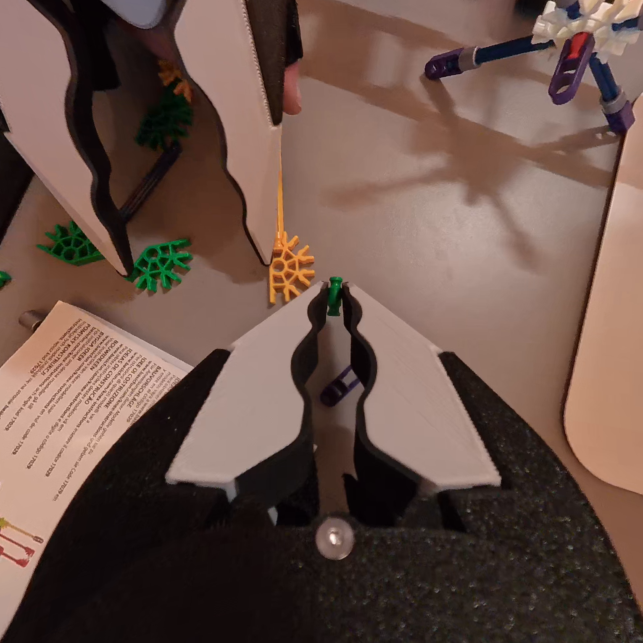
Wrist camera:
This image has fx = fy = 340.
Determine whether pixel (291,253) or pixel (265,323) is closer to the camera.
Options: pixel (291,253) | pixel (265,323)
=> pixel (265,323)
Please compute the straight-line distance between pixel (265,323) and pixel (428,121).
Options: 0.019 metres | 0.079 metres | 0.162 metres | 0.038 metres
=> 0.162 metres
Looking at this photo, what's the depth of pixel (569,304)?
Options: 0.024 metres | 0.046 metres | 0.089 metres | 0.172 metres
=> 0.172 metres
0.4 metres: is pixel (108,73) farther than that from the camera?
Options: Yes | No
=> No
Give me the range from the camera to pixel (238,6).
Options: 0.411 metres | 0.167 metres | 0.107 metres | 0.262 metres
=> 0.107 metres
